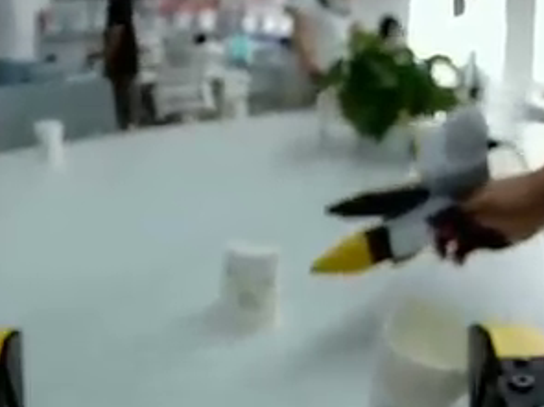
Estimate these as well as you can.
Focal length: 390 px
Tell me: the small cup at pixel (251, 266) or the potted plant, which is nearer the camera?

small cup

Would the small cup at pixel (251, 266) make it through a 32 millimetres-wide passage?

No.

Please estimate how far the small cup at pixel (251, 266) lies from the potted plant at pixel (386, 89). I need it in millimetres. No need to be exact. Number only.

615

